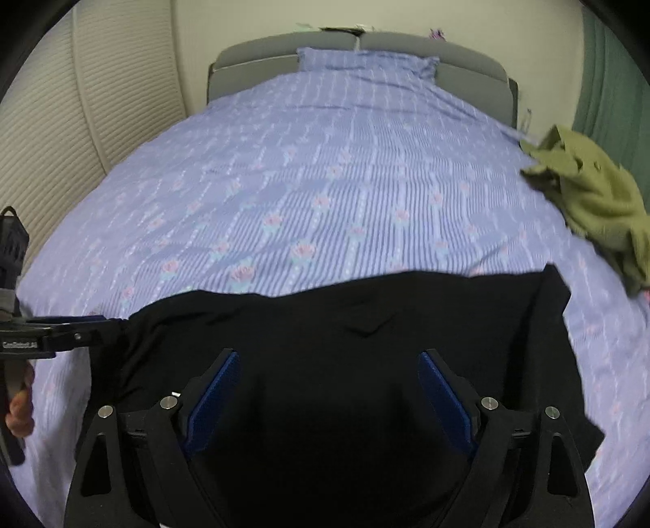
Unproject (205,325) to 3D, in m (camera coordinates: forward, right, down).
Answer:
(0.201, -0.109, 0.040)

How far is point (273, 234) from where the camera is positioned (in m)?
0.291

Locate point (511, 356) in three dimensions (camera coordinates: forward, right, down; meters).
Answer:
(0.179, 0.168, 0.070)

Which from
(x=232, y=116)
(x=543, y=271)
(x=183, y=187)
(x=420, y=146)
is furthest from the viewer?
(x=232, y=116)

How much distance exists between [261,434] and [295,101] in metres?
0.977

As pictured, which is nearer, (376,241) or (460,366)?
(460,366)

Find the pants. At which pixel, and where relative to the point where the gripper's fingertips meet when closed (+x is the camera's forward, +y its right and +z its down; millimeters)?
(366,325), offset (70, 29, 0)

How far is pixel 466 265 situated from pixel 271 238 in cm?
23.1

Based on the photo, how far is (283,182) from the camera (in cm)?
36.0

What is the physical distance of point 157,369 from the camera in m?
0.171

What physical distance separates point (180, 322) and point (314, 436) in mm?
150

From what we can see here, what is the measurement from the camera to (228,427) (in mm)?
146

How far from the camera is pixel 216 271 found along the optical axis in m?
0.256

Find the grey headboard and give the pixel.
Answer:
(468, 66)

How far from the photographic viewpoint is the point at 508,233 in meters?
0.300

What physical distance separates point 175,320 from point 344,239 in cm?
19.8

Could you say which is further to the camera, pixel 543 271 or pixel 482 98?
pixel 482 98

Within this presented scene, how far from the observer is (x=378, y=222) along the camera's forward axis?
0.305m

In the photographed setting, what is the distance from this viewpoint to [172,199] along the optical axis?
0.365 m
